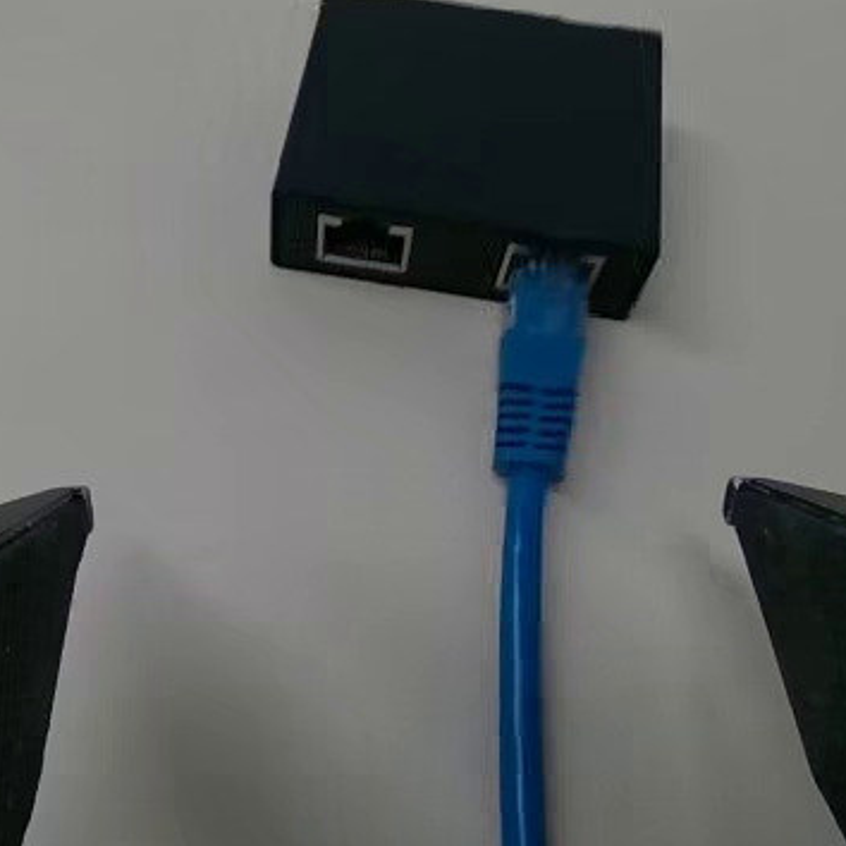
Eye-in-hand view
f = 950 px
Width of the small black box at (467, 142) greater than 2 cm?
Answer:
yes
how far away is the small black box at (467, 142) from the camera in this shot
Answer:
about 13.7 cm
